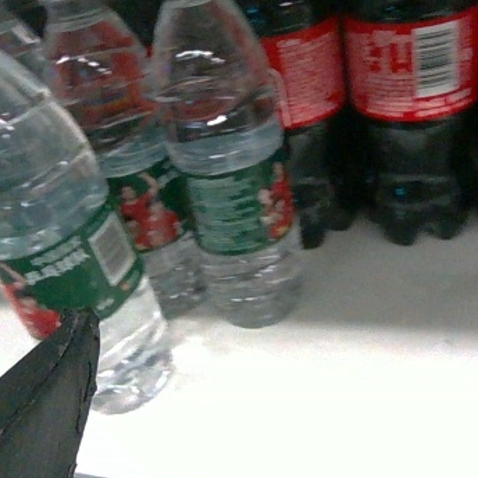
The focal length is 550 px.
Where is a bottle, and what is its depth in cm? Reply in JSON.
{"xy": [213, 84], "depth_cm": 26.7}
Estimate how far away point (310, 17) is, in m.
0.31
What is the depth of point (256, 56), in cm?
27.2
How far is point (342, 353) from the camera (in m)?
0.32
